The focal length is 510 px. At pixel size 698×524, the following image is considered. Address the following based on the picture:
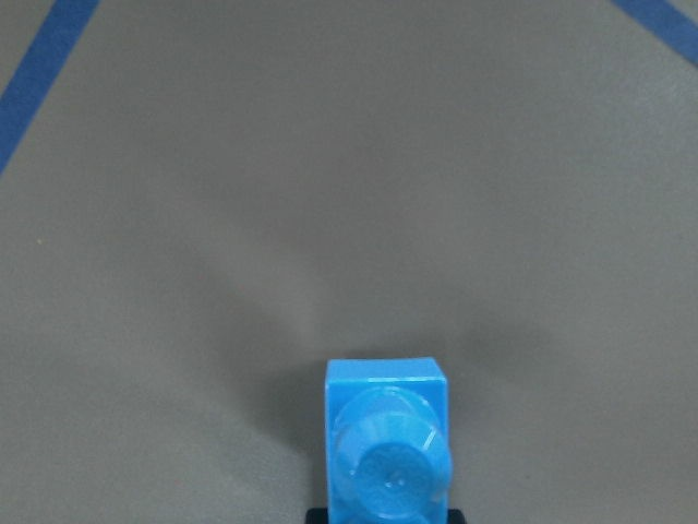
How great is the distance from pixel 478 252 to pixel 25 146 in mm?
133

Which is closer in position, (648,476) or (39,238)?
(39,238)

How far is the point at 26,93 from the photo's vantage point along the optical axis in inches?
5.50

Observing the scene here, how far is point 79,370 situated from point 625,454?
6.76 inches

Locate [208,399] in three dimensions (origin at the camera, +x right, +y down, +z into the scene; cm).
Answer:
(-4.2, 4.0, 15.2)

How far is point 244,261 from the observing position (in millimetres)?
148

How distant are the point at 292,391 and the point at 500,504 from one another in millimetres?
76

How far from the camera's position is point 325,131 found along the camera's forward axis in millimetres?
146

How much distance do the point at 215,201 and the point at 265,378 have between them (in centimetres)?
5.4

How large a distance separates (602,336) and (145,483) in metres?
0.15

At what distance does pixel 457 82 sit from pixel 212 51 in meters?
0.07

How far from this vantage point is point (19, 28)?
13.8 centimetres

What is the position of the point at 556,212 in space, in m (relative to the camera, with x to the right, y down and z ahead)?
(0.063, -0.016, 0.153)

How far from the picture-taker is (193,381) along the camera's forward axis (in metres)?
0.15

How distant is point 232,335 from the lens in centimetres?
15.1

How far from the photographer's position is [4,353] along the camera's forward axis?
0.15 meters

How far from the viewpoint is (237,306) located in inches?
5.89

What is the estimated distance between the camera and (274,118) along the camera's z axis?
145mm

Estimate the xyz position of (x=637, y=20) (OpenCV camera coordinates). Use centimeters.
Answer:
(8.5, -7.2, 14.9)
